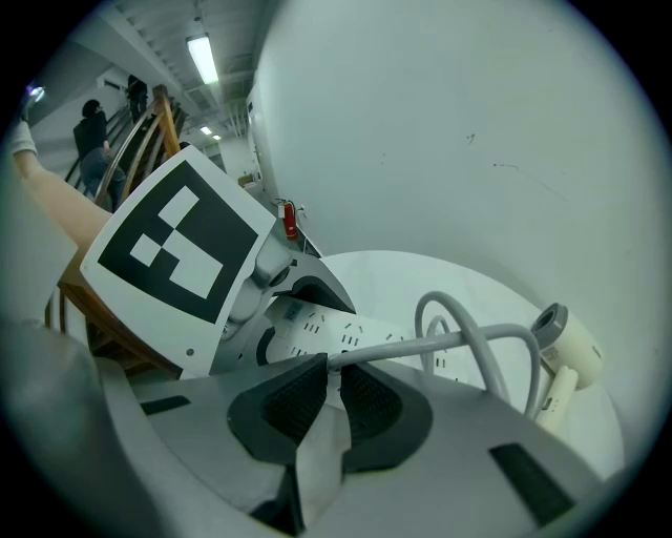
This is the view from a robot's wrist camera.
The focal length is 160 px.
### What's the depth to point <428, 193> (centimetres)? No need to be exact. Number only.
32

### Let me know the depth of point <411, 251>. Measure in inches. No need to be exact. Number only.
18

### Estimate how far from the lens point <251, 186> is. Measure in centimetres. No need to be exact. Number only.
345

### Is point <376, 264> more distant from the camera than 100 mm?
Yes.

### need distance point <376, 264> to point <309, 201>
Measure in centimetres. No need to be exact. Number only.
104

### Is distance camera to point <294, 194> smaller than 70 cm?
No.

